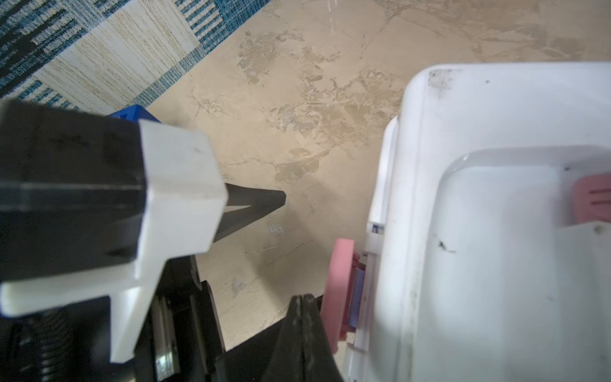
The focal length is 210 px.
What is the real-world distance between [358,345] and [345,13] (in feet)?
1.425

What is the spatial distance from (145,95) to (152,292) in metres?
0.526

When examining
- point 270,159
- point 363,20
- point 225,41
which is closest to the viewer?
point 270,159

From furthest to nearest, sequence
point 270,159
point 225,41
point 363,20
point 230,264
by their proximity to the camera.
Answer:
point 225,41, point 363,20, point 270,159, point 230,264

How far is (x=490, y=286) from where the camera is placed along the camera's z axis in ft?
0.282

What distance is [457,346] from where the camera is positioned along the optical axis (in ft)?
0.266

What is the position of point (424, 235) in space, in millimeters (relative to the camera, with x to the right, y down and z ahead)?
(50, 18, 88)

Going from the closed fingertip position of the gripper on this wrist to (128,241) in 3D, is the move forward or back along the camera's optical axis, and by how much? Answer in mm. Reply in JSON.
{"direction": "back", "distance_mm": 43}

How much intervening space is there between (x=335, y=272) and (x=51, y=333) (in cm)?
12.5

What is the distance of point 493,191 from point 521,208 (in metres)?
0.012

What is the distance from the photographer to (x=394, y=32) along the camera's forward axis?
0.317m

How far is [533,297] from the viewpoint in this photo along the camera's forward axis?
0.082 meters

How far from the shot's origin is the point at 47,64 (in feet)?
1.143

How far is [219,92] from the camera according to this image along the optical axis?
1.203 ft

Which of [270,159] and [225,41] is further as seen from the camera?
[225,41]

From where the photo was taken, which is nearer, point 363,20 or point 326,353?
point 326,353

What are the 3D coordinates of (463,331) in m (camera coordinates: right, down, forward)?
(0.062, 0.051, 0.082)

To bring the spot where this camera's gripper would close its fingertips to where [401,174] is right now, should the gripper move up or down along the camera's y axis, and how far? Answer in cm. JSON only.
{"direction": "up", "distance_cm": 5.7}

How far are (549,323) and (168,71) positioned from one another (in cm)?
60.6

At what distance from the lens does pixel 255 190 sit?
16.6 cm

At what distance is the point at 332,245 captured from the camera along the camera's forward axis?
0.729ft

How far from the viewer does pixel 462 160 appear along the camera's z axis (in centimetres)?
9.8

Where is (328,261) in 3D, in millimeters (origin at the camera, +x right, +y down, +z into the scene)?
(27, 69, 217)

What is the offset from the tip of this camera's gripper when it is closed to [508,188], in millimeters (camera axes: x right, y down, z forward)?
(94, -50, 2)

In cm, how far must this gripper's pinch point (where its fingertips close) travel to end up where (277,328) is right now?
2.3

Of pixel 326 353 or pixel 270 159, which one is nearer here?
pixel 326 353

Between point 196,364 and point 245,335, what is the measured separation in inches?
4.73
